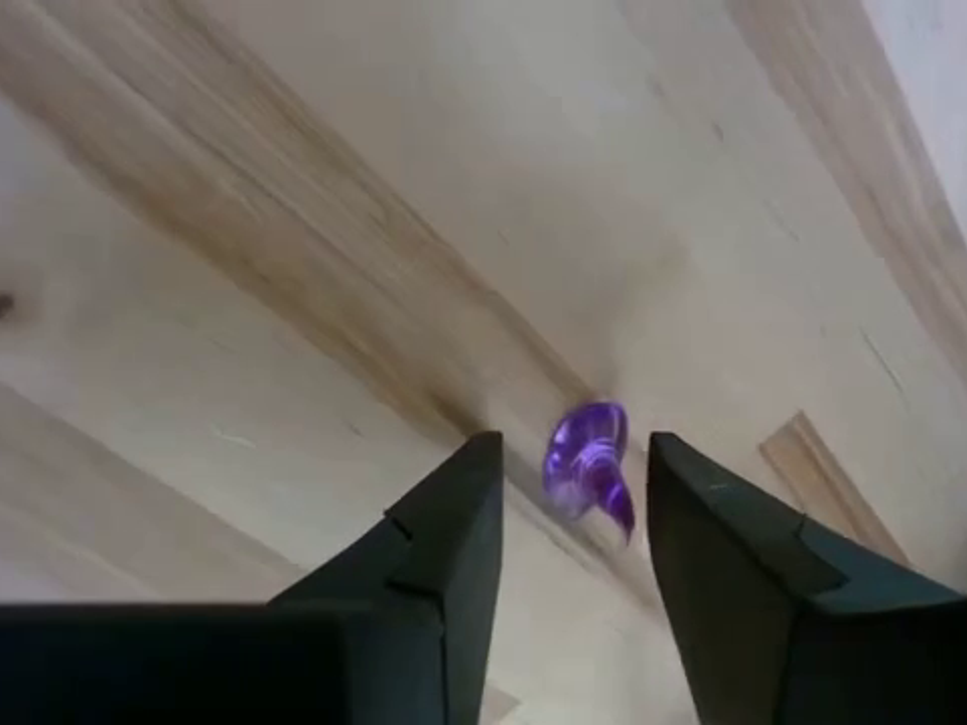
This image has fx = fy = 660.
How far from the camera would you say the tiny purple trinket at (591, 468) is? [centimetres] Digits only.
12.0
